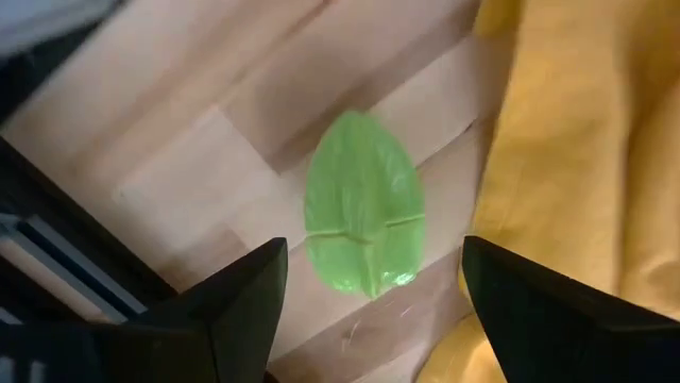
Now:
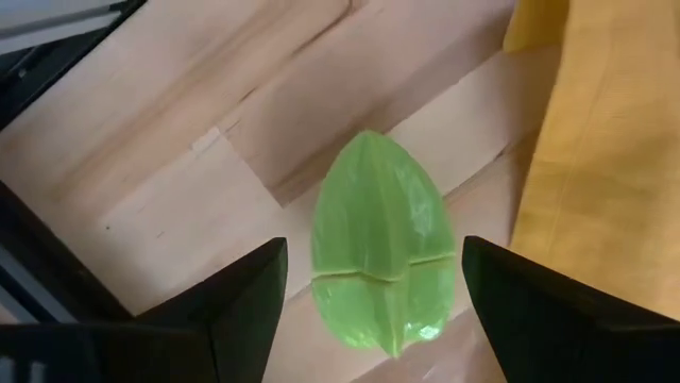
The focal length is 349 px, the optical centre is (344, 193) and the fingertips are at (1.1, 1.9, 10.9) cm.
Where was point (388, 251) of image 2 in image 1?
[368, 216]
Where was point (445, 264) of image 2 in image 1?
[417, 224]
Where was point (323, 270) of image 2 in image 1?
[314, 231]
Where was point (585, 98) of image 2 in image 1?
[538, 84]
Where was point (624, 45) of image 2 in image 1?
[569, 42]
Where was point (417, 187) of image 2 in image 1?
[393, 161]
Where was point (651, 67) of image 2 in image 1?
[592, 59]
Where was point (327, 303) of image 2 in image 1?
[319, 257]
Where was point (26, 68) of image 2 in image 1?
[34, 54]
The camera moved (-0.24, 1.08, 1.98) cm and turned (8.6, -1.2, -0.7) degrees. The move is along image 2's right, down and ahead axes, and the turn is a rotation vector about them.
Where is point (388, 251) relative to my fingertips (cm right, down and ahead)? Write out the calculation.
In image 1: (368, 216)
Lens distortion: small
With the camera's turn undone = (368, 216) rotated by (-8.6, 1.2, 0.7) degrees = (375, 270)
Shift in y = 270 - 251 = 19 px
Pixels from centre = 270 - 193 = 77 px
Depth = (focal length * move down - pixels from centre * move ahead) / shift = (349 * 1.08 - 77 * 1.98) / 19 = (376.92 - 152.46) / 19 = 224.46 / 19 = 11.8 cm
Right of the camera = (x - centre x) * depth / focal length = (388 - 344) * 11.8 / 349 = 1.5 cm
Down from the camera = (y - centre y) * depth / focal length = (251 - 193) * 11.8 / 349 = 2.0 cm
From the fingertips = (right, down, depth) - fingertips = (1.5, 2.0, 11.8) - (1.1, 1.9, 10.9) = (0.4, 0.1, 0.9) cm
Between the fingers? maybe
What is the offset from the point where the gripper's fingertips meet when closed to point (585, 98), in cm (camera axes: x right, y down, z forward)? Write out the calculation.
In image 1: (538, 84)
Lens distortion: small
With the camera's turn undone = (538, 84) rotated by (-8.6, 1.2, 0.7) degrees = (542, 141)
Shift in x = 542 - 585 = -43 px
Pixels from centre = 542 - 344 = 198 px
Depth = (focal length * move right - pixels from centre * move ahead) / shift = (349 * (-0.24) - 198 * 1.98) / (-43) = (-83.76 - 392.04) / (-43) = -475.8 / (-43) = 11.1 cm
Right of the camera ≈ 7.8 cm
Down from the camera ≈ -3.1 cm
From the fingertips = (right, down, depth) - fingertips = (7.8, -3.1, 11.1) - (1.1, 1.9, 10.9) = (6.7, -5.0, 0.2) cm
Between the fingers? no
